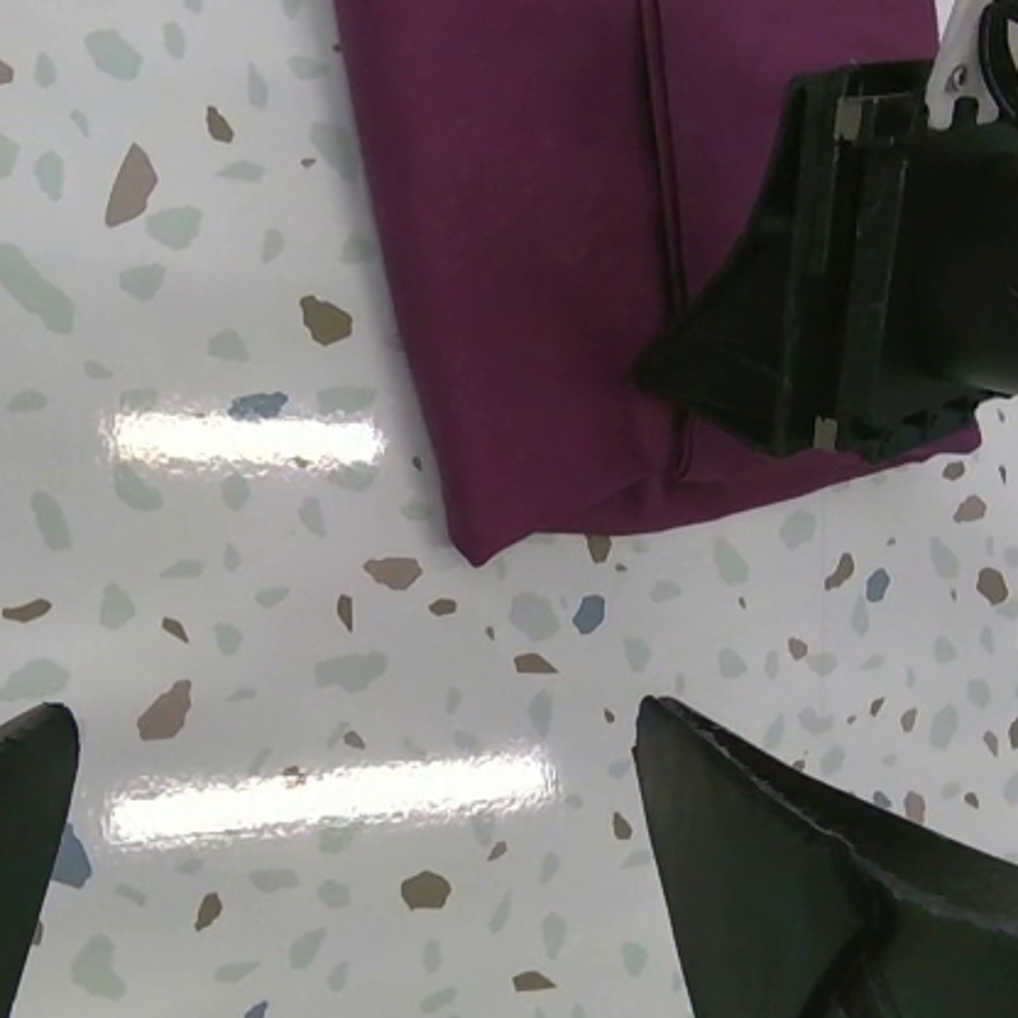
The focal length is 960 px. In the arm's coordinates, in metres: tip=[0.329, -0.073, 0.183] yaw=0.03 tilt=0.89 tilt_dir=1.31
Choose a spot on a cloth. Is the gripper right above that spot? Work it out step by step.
Cloth: at (566, 118)
Going straight down, the gripper lands at: (199, 628)
Gap right in the picture ~ 0.112 m
Gap up in the picture ~ 0.169 m
Picture right, in the arm's axes = (cos(yaw), sin(yaw)) = (cos(0.03), sin(0.03)) = (1.000, 0.030)
Picture up, in the arm's axes = (-sin(yaw), cos(yaw)) = (-0.030, 1.000)
Move = gap right * picture right + gap up * picture up = 0.112 * (1.000, 0.030) + 0.169 * (-0.030, 1.000) = (0.107, 0.172) m
Goal = tip + move = (0.329, -0.073) + (0.107, 0.172) = (0.436, 0.099) m
Length of the move = sqrt(0.107**2 + 0.172**2) = 0.203 m
Lined up (within 0.02 m)? 0.203 >= 0.02, so no
